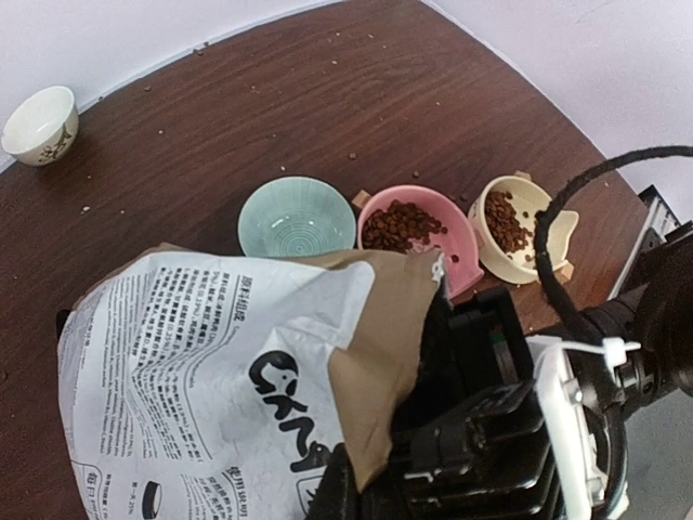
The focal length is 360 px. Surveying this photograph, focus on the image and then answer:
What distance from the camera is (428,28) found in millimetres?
594

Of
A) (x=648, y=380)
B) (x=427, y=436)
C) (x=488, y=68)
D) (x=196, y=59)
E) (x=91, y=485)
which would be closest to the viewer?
(x=427, y=436)

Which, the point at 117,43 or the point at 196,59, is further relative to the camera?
the point at 196,59

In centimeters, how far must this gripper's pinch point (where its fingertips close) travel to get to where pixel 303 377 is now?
2.9

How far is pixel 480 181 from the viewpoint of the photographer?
466 millimetres

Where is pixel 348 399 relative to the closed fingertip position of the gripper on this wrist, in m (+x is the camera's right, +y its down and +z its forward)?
(-0.003, -0.023, -0.011)

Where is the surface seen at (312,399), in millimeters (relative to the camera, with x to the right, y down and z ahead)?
(-13, 37, 101)

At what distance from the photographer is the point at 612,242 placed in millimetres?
483

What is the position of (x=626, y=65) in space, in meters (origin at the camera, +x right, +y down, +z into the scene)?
(0.490, -0.371, 0.462)

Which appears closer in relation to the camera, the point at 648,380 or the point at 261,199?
the point at 648,380

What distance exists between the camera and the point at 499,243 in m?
0.396

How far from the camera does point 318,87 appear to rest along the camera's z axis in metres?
0.478

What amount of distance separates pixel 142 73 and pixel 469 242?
53.7 cm

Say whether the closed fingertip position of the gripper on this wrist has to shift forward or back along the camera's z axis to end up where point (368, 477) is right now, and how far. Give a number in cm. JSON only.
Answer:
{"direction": "back", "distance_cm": 2.0}

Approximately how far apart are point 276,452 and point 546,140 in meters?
0.618

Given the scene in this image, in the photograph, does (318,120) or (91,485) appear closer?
(91,485)

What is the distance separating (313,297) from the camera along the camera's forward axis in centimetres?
11.9

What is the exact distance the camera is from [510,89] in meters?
0.565

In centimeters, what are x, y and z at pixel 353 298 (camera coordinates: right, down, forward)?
(-0.1, 0.9, 11.2)

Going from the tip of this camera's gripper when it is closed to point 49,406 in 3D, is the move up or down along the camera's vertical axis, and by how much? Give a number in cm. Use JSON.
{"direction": "down", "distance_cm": 9.1}

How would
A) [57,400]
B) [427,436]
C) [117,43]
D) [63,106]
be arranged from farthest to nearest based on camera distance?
[117,43] > [63,106] > [57,400] > [427,436]

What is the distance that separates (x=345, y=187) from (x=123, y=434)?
1.191 feet

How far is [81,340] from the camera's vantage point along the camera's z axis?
4.59 inches

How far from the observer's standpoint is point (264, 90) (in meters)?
0.461

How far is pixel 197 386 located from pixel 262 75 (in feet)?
1.630

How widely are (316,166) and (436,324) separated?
336mm

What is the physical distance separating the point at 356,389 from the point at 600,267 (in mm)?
521
